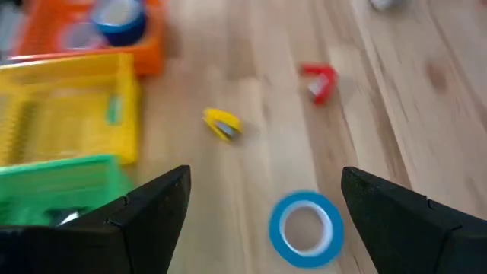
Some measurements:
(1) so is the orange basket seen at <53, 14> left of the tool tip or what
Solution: Yep
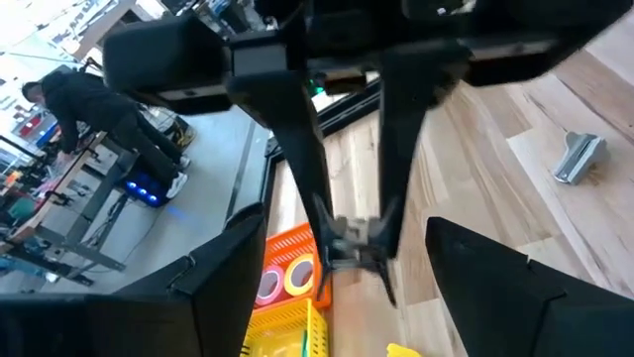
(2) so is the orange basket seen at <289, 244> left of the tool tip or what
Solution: Yep
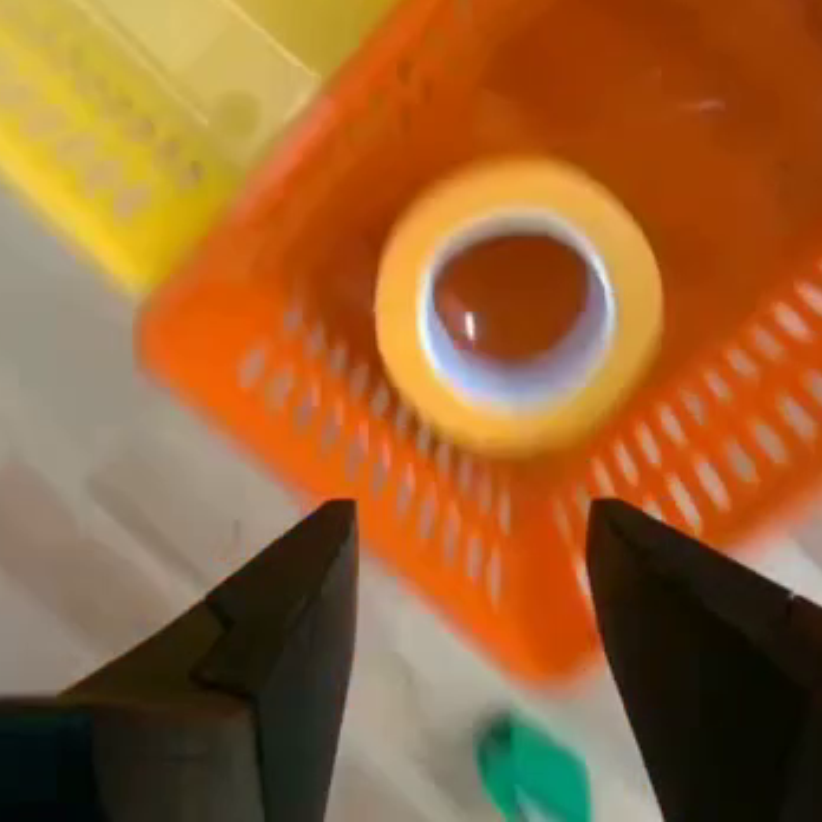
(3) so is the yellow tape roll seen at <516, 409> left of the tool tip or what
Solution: Nope
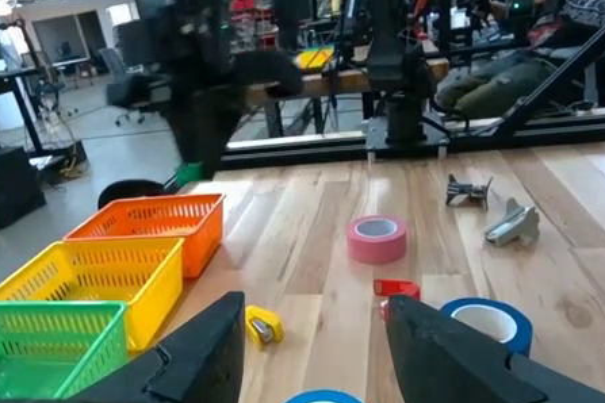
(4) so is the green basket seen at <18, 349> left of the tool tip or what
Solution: Yep
